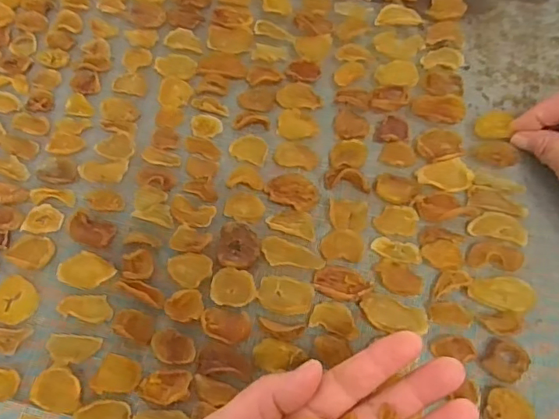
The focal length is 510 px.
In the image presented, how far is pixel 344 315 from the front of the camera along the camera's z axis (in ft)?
1.073

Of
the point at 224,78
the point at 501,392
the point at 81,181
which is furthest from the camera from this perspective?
the point at 224,78

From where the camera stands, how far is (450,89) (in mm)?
401

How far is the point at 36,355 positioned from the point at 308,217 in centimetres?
20.1

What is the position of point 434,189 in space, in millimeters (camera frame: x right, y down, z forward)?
(108, -14, 367)

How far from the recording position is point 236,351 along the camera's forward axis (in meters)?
0.316

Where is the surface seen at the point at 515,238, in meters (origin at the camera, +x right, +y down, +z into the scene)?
(0.157, 0.020, 0.353)

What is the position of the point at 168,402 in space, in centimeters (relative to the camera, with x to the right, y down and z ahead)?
(-6.7, 11.5, 30.1)

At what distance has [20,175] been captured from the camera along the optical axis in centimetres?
37.4

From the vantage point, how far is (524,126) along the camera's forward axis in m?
0.368

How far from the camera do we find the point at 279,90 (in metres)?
0.408

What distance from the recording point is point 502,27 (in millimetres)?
450

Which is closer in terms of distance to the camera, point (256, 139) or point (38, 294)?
point (38, 294)

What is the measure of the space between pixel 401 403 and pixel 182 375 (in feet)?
0.436

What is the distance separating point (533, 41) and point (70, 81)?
15.39 inches

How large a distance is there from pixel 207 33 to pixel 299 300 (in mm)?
245

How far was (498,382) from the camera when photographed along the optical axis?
31.1 cm

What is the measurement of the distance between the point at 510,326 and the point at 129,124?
30.3 cm

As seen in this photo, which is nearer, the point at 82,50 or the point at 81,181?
the point at 81,181

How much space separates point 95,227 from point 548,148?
315 millimetres

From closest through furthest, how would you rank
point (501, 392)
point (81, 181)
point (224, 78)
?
point (501, 392) < point (81, 181) < point (224, 78)

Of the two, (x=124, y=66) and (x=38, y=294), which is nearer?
(x=38, y=294)

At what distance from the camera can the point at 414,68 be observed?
409 millimetres
